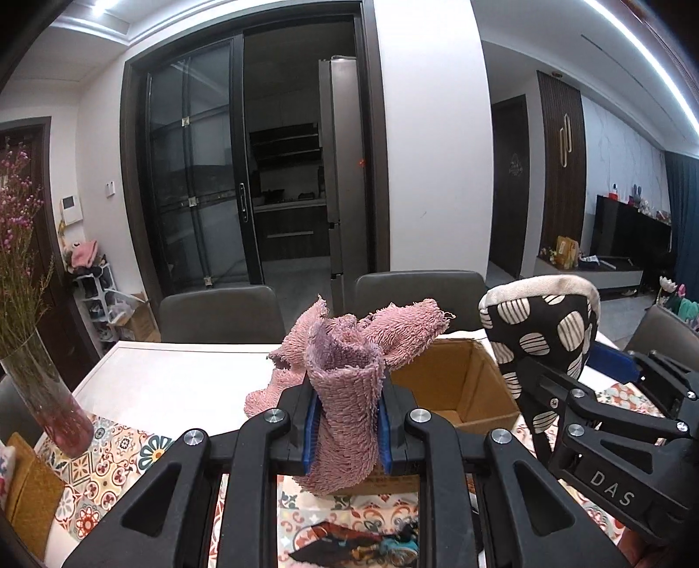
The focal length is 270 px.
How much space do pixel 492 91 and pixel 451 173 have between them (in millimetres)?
2482

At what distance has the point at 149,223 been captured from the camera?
4.354 ft

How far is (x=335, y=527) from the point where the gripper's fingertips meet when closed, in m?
0.263

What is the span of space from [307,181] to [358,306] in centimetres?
307.7

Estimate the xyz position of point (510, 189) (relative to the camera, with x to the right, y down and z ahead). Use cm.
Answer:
(191.6, -125.9, 253.4)

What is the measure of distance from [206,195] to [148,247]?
553 millimetres

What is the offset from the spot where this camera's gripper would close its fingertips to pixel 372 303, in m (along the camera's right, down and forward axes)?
(0.066, -0.018, 0.535)

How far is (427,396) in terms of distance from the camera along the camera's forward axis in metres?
0.376

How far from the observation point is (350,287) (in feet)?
5.585

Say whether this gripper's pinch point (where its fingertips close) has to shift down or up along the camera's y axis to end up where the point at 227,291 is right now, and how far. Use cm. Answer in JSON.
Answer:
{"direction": "up", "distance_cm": 4.9}

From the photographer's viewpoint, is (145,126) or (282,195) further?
(282,195)

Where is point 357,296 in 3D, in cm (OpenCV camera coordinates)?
(2.6, -0.1, 66.4)

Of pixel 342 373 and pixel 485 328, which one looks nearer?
pixel 342 373

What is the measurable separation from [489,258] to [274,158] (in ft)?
10.355

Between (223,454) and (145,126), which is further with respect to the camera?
(145,126)

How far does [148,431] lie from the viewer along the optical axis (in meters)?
0.351

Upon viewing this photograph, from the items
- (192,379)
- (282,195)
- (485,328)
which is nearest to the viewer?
(485,328)

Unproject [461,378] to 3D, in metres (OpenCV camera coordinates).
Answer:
(0.171, 0.120, 0.361)

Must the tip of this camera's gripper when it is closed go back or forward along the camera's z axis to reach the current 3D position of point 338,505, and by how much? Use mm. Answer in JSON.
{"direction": "forward", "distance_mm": 138}

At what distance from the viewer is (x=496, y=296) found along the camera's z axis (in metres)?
0.122

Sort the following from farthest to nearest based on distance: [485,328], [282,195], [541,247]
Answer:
1. [282,195]
2. [541,247]
3. [485,328]

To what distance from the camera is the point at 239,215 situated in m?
1.341

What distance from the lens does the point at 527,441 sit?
1.013ft

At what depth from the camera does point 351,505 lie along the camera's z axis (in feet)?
0.879

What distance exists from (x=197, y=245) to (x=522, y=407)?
1.701 m

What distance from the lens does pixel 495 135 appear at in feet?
8.271

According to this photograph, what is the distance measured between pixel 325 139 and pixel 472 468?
5.245 feet
